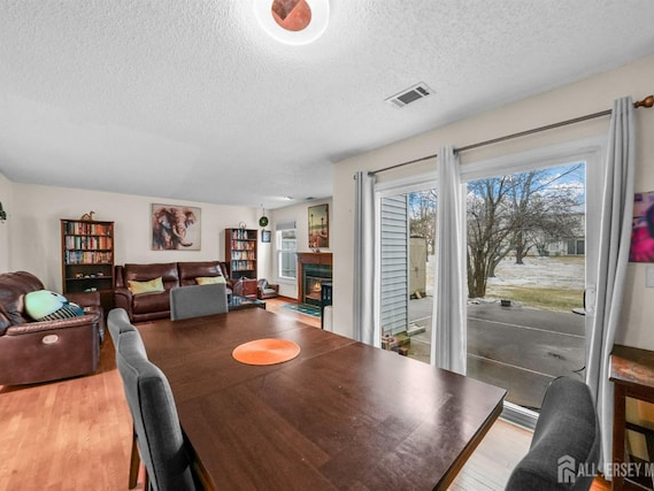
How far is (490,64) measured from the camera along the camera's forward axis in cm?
166

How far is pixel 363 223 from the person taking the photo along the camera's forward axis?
294 centimetres

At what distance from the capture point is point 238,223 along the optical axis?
268 inches

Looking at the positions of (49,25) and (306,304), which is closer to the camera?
(49,25)

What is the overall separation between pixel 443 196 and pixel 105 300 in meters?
5.37

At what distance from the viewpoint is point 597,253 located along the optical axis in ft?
5.86

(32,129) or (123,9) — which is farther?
(32,129)

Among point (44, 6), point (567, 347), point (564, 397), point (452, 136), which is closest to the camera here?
point (564, 397)

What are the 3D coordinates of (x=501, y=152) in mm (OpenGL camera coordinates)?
(1305, 702, -2145)

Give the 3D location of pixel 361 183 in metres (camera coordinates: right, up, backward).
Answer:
(0.36, 0.67, -2.98)

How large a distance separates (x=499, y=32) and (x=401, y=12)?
0.54 metres

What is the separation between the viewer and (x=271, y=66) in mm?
1603

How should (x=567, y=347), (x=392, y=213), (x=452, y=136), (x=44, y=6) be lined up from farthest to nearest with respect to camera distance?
(x=392, y=213) → (x=452, y=136) → (x=567, y=347) → (x=44, y=6)

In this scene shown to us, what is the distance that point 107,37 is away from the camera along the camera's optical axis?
1.33m

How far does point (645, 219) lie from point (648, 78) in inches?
30.7

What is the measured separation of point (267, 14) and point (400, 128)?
5.11ft

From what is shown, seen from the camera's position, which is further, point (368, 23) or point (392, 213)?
point (392, 213)

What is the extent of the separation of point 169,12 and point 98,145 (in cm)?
222

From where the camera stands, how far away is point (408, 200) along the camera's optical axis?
302 centimetres

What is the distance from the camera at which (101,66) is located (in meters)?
1.53

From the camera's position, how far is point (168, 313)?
442cm

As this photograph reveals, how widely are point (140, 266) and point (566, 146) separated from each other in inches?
236

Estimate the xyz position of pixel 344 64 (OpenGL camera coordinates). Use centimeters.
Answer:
(9, 106, -162)
